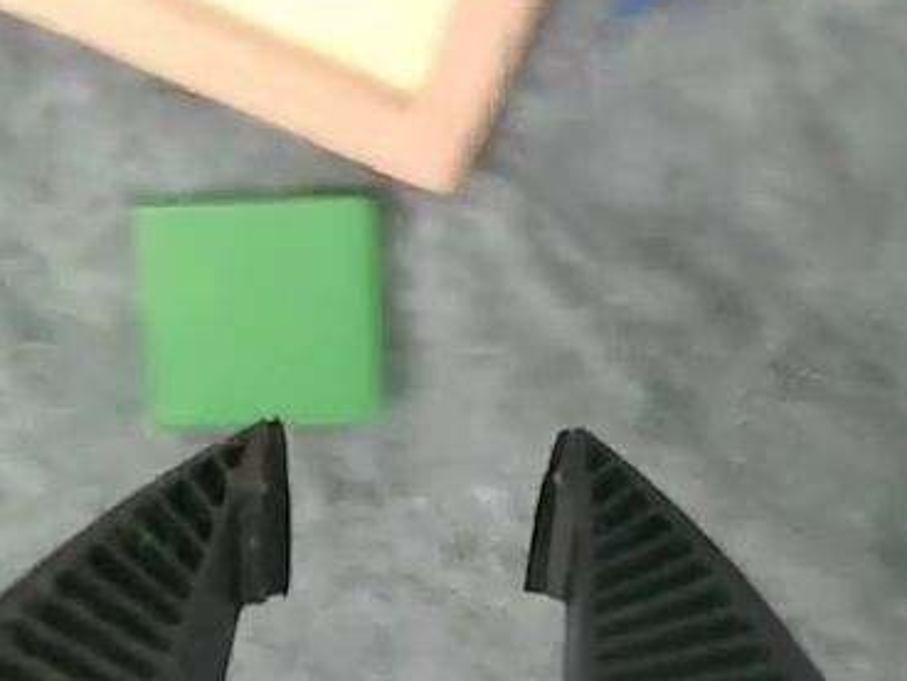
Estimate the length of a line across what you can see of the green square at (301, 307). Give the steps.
Actual size ≈ 4.0 cm
Endpoints: (137, 311), (390, 305)
Size in the image = √((390 - 137)² + (311 - 305)²) = 253 px
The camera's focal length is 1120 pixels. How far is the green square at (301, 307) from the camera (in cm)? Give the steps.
Depth = focal length · actual size / size in the image = 1120 · 4.0 / 253 = 17.7 cm
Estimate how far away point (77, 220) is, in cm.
17.6
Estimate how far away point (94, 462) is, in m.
0.187
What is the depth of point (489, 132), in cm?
17.4
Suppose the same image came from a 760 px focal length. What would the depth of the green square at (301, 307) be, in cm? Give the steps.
Depth = focal length · actual size / size in the image = 760 · 4.0 / 253 = 12.0 cm
